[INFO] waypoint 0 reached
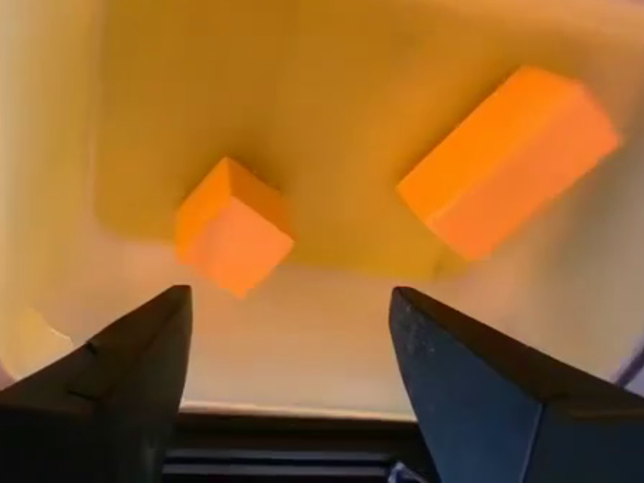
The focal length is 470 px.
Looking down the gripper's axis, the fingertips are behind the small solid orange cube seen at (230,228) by 2.0 inches.
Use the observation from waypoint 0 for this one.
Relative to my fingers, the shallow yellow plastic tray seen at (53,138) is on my left.
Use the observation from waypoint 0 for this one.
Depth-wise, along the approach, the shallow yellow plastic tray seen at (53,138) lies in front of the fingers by 2.6 inches.
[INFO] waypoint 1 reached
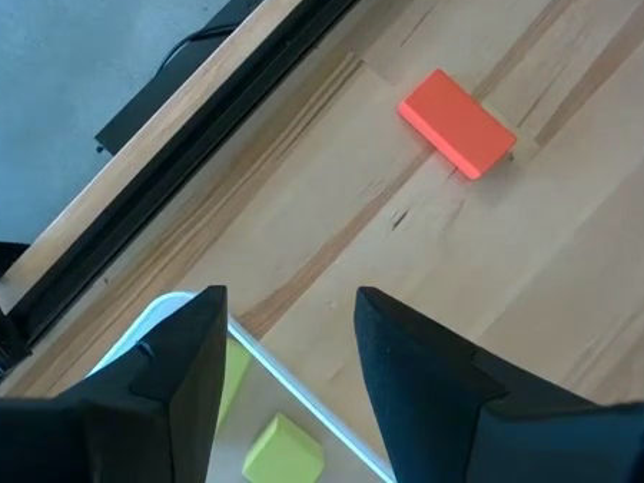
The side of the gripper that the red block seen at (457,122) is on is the right.
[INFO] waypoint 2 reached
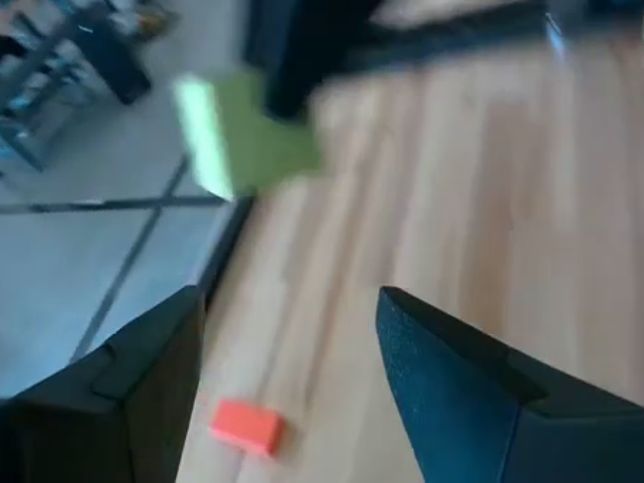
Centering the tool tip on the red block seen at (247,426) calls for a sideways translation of 0.7 inches left.
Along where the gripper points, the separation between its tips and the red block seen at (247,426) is 8.0 inches.
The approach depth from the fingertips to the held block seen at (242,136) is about 1.3 inches.
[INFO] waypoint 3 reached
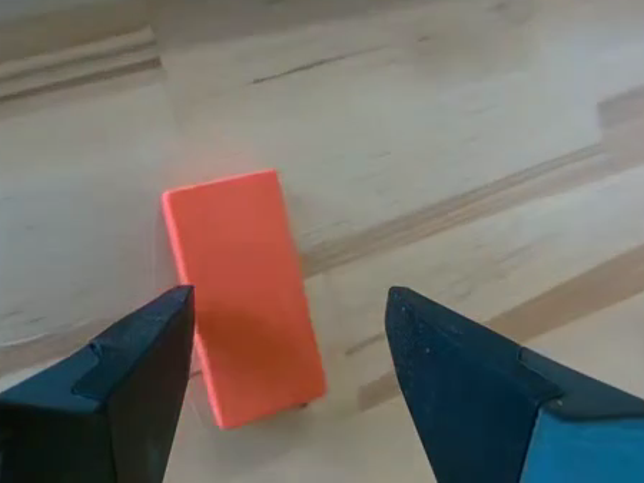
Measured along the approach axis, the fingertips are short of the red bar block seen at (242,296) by 0.3 inches.
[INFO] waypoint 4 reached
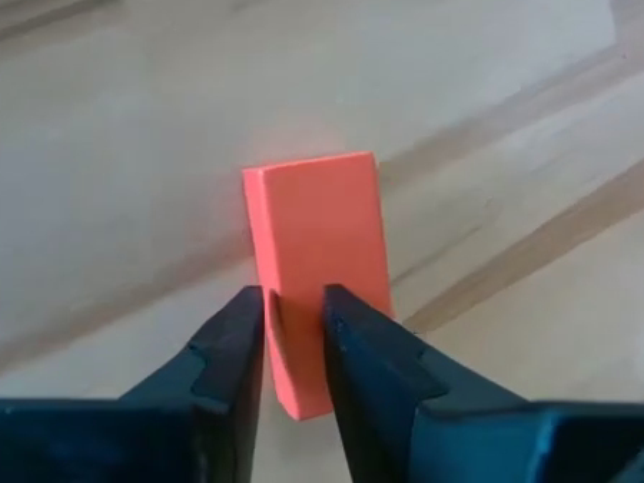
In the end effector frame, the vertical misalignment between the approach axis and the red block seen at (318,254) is 0.6 inches up.
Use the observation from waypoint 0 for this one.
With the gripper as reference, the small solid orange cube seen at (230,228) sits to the left.
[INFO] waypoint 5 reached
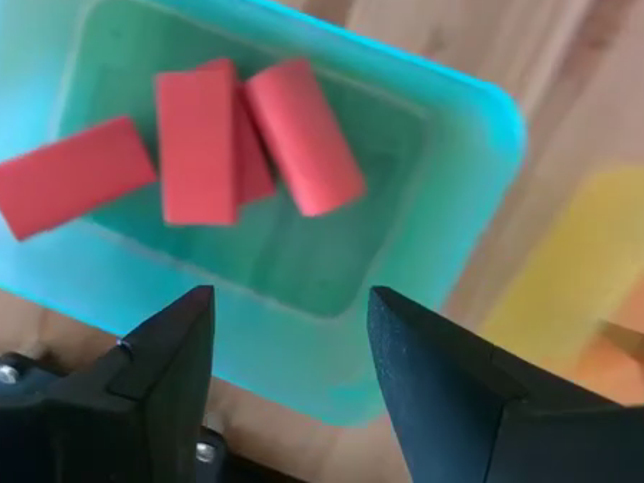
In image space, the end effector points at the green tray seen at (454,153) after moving up.
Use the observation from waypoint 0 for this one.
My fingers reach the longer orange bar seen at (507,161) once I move 2.8 inches right, 1.0 inches up and 2.0 inches forward.
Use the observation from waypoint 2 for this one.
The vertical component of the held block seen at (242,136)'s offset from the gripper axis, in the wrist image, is 1.4 inches up.
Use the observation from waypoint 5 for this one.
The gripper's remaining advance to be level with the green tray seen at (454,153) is 3.6 inches.
